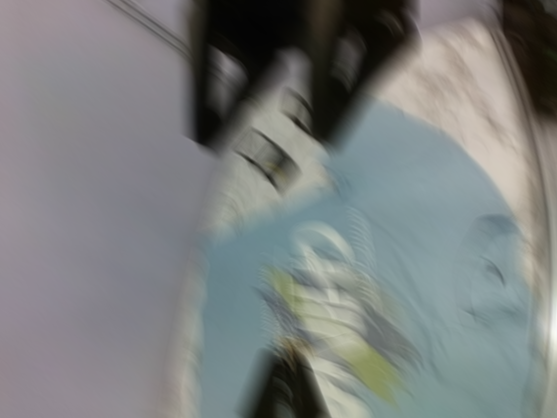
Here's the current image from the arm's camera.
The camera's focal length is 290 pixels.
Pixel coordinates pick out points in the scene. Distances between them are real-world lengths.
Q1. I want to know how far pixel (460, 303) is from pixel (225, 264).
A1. 484mm.

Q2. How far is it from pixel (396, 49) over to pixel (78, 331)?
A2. 717mm.

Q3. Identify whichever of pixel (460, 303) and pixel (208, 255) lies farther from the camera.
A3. Pixel (208, 255).

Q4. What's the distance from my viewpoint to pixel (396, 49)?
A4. 107mm.

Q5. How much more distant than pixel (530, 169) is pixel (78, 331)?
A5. 211mm.

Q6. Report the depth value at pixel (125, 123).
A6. 619mm.

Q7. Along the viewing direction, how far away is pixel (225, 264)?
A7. 642mm.

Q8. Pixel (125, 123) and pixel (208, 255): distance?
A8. 388mm.

